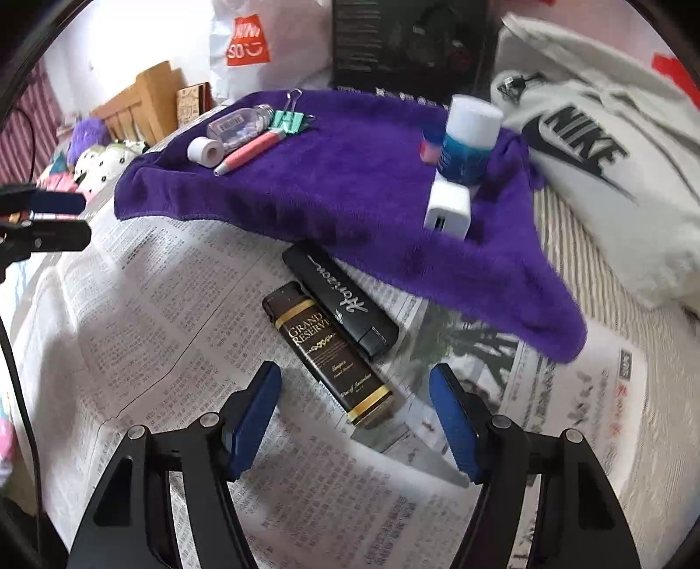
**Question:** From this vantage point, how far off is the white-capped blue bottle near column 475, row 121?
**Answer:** 12.7 centimetres

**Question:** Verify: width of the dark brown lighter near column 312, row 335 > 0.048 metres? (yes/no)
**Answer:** No

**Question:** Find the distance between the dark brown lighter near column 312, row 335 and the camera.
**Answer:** 12.1 centimetres

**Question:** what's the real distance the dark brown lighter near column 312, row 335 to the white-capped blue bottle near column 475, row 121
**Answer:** 15.6 centimetres

